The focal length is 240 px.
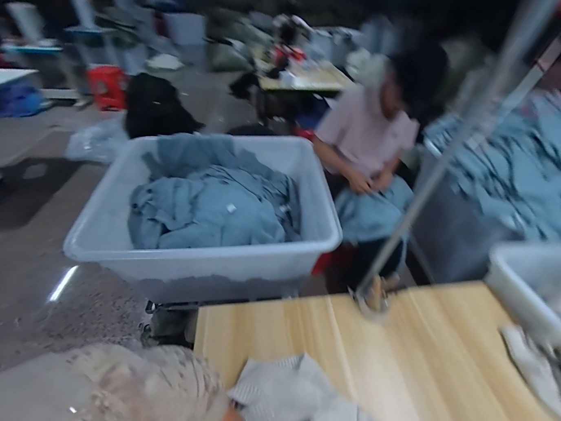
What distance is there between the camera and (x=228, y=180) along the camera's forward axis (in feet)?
4.24

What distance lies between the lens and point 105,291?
148.4cm

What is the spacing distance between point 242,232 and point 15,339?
1.48m

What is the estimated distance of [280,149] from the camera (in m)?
1.35

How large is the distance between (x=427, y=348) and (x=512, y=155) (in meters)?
0.92

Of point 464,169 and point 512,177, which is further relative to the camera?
point 464,169

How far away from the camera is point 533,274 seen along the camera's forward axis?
930 mm

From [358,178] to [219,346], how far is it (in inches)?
35.23

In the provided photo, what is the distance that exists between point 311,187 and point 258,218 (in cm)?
31.3

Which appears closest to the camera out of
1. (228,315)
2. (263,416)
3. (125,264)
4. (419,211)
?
(263,416)

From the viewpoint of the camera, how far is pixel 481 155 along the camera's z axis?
3.612 ft

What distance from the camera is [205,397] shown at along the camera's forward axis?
32.9 cm

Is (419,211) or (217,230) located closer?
(217,230)

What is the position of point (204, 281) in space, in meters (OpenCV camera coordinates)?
(-0.336, 0.314, 1.058)

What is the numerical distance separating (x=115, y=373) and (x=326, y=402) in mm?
498

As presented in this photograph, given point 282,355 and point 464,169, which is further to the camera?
point 464,169

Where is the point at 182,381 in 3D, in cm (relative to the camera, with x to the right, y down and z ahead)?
(-12.4, 21.6, 30.1)

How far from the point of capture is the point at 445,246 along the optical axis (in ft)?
4.44

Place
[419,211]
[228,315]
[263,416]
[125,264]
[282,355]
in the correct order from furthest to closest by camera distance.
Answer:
1. [419,211]
2. [125,264]
3. [228,315]
4. [282,355]
5. [263,416]

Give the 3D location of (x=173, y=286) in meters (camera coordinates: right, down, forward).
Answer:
(-0.590, 0.419, 1.314)

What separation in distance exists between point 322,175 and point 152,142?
2.973 ft

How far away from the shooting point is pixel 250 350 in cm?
64.5

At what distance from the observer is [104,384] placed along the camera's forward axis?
0.617 ft
